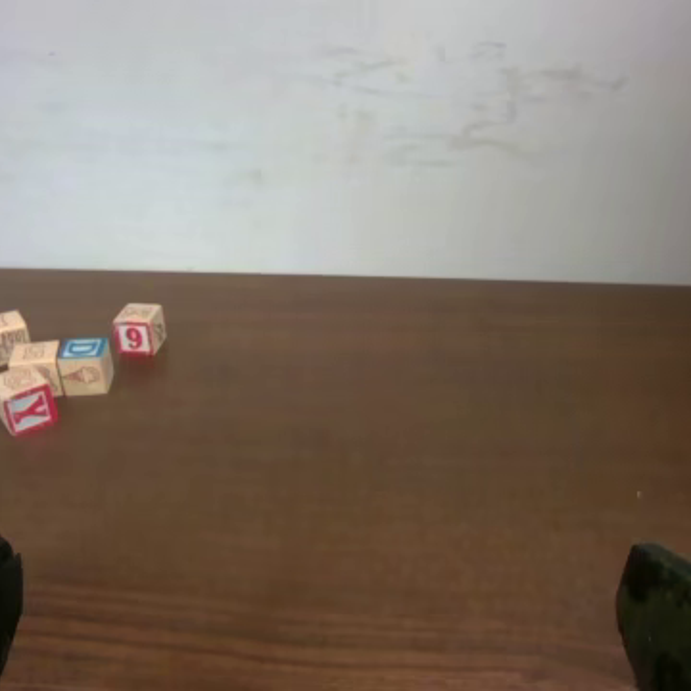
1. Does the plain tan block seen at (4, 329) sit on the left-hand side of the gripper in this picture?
Yes
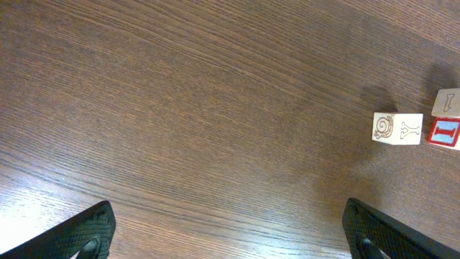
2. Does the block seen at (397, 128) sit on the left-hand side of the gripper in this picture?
No
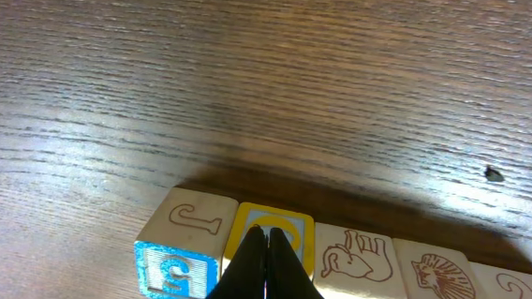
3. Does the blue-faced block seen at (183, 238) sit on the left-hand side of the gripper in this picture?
Yes
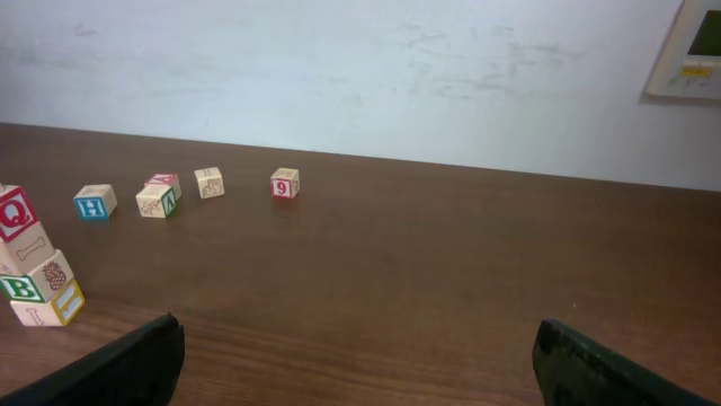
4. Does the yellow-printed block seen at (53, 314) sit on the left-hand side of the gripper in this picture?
Yes
